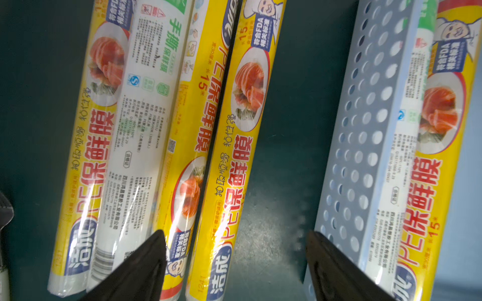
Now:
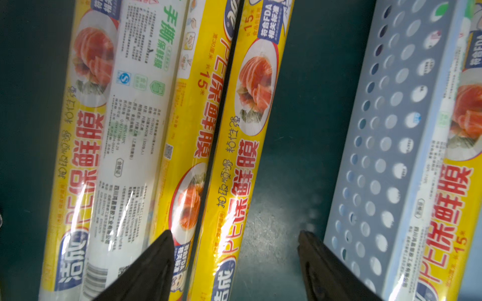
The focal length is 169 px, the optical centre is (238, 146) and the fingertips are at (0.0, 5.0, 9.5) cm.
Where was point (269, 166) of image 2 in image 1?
[263, 162]
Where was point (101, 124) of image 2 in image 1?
[111, 122]
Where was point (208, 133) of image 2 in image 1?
[208, 129]
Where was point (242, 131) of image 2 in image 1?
[237, 128]
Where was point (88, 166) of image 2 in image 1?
[98, 159]
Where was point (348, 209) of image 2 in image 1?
[334, 198]
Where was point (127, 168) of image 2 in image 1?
[135, 160]
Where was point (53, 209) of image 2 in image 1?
[66, 198]
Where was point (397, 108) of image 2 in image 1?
[371, 106]
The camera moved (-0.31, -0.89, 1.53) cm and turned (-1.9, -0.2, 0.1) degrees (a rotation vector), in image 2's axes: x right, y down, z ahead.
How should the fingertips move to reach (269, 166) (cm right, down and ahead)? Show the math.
In image 1: (263, 162)
Lens distortion: small, but non-square pixels can throw off triangulation
Depth by eye ≈ 16.9 cm
Right of the camera = (x − centre x) × depth / focal length = (269 − 238) × 16.9 / 169 = 3.1 cm
Down from the camera = (y − centre y) × depth / focal length = (166 − 146) × 16.9 / 169 = 2.0 cm
From the fingertips = (right, down, depth) − fingertips = (3.1, 2.0, 16.9) − (0.0, 5.0, 9.5) = (3.1, -3.0, 7.4) cm
Between the fingers? no
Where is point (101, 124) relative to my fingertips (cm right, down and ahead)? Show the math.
In image 1: (111, 122)
Lens distortion: small
Corrected for the turn = (111, 122) rotated by (1.9, 0.2, -0.1) degrees = (111, 117)
Disparity in x = 111 − 101 = 10 px
Pixels from centre = 111 − 238 = -127 px
Depth = (focal length × move right − pixels from centre × move ahead) / disparity = (169 × (-0.31) − (-127) × 1.53) / 10 = (-52.39 − (-194.31)) / 10 = 141.92 / 10 = 14.2 cm
Right of the camera ≈ -11.6 cm
Down from the camera ≈ -1.7 cm
From the fingertips = (right, down, depth) − fingertips = (-11.6, -1.7, 14.2) − (0.0, 5.0, 9.5) = (-11.6, -6.7, 4.7) cm
Between the fingers? no
